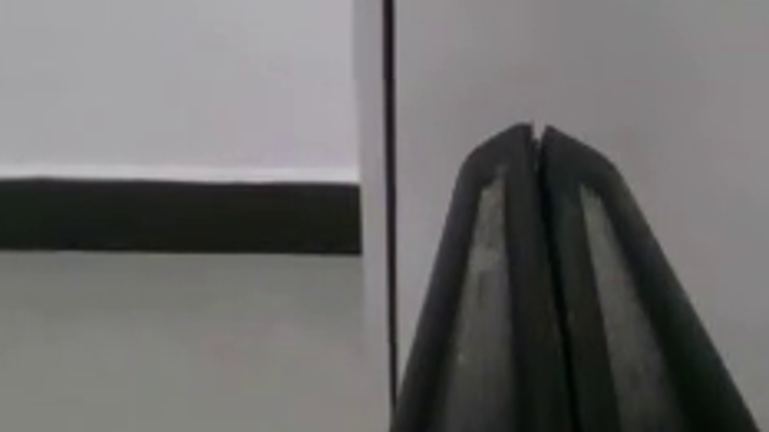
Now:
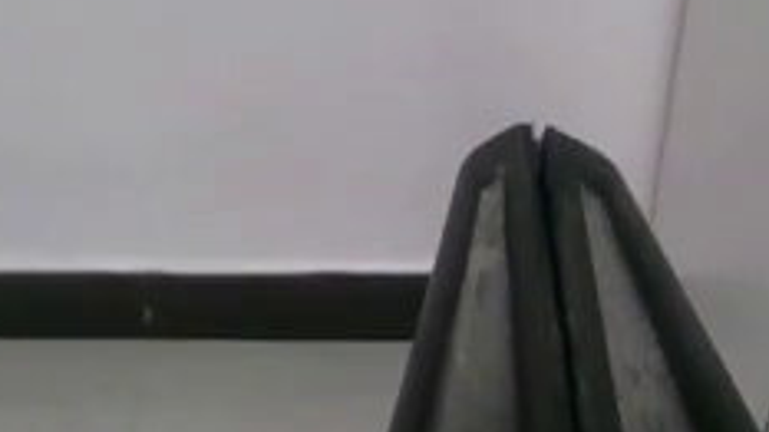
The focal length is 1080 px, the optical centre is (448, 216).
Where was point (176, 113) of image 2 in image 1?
out of view
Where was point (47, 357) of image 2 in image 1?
out of view
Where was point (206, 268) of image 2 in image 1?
out of view
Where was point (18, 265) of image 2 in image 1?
out of view
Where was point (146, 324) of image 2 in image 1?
out of view
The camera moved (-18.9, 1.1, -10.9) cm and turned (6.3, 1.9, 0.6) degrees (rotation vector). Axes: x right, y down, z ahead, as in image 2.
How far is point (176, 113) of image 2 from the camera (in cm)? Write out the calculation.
Match in image 1: out of view, so can't triangulate
Depth ≈ 68.2 cm
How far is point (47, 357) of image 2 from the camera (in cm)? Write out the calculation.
Match in image 1: out of view, so can't triangulate
Depth ≈ 77.2 cm
